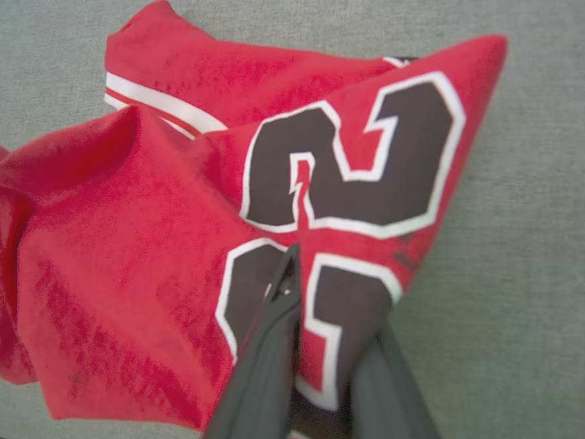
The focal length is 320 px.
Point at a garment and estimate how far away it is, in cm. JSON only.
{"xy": [275, 147], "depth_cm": 12.8}
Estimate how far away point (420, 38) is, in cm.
14.9
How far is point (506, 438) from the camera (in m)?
0.121
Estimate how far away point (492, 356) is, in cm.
12.5
